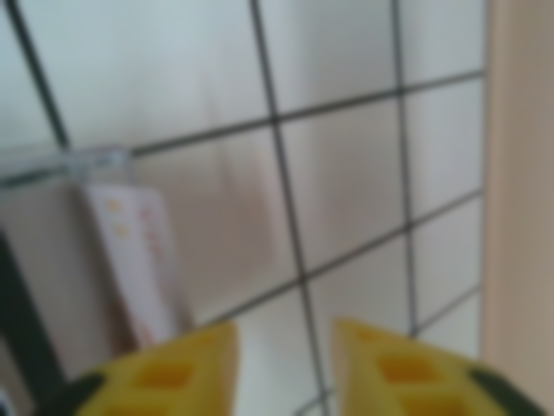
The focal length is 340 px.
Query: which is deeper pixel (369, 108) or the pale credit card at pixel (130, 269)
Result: pixel (369, 108)
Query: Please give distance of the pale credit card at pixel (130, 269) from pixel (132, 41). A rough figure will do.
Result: 10 cm
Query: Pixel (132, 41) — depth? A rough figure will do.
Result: 14 cm
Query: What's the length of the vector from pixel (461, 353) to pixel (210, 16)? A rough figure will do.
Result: 37 cm
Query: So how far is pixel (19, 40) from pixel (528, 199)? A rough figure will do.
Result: 37 cm
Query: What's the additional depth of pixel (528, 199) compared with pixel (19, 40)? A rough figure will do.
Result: 18 cm
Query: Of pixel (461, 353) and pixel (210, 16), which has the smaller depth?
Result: pixel (210, 16)
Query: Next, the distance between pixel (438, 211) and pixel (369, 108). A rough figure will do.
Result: 11 cm
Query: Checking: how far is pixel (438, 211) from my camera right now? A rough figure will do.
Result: 28 cm
